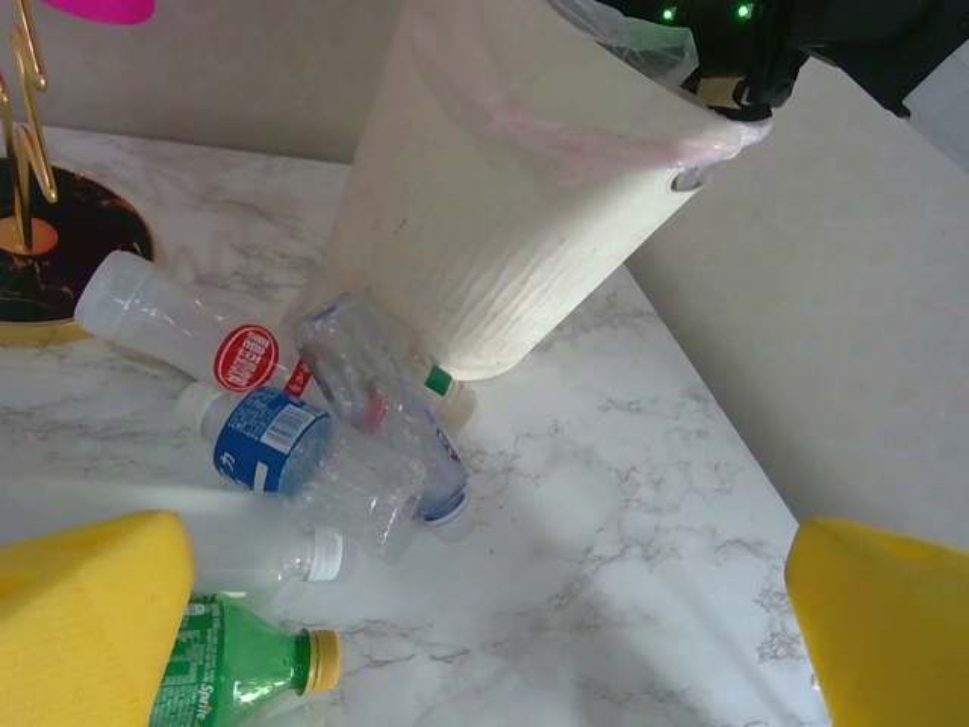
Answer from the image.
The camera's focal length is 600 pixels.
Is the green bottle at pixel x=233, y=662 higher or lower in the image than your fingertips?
lower

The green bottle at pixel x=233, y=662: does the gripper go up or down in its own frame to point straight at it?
down

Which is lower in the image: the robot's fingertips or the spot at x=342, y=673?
the spot at x=342, y=673

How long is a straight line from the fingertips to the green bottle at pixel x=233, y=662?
around 24.3 centimetres

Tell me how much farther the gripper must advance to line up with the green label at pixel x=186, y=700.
around 8.1 centimetres

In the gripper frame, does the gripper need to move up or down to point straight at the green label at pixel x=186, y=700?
down

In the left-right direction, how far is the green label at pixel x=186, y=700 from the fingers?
left 13.3 centimetres

